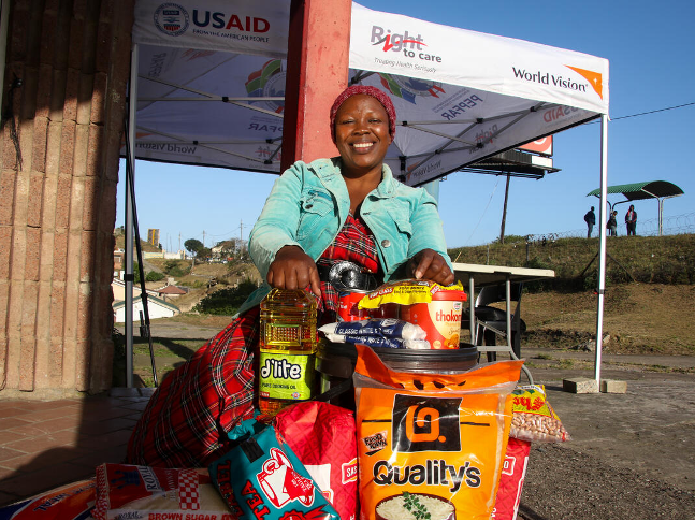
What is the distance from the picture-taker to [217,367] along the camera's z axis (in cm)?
185

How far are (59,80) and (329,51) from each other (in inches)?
79.3

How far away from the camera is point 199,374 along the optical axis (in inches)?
74.1

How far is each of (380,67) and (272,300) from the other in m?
3.24

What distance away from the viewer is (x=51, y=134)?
12.2 feet

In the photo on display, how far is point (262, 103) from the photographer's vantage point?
24.4ft

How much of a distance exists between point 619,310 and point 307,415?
4.04m

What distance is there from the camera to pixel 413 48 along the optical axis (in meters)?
4.61

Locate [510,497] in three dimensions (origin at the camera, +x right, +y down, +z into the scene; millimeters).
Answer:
(469, 681, 1470)

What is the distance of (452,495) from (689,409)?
2.25 ft

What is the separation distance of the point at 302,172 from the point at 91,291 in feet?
7.87

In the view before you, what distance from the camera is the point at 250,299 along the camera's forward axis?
81.8 inches

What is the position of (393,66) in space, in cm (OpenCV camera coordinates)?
(41, -173, 456)

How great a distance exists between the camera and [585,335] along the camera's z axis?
12.2m

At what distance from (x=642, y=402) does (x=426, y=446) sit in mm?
1786

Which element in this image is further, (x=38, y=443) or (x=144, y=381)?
(x=144, y=381)

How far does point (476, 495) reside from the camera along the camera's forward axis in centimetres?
133

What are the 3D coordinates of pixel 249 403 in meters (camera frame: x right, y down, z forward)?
(-0.35, 0.51, 1.84)

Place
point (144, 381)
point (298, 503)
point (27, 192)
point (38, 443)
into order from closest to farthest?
point (298, 503), point (38, 443), point (27, 192), point (144, 381)

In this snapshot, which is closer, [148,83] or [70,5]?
[70,5]

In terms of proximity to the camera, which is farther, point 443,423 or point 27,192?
point 27,192

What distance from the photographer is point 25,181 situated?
365cm

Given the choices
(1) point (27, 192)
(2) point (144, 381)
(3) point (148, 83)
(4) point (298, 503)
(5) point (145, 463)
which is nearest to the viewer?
(4) point (298, 503)
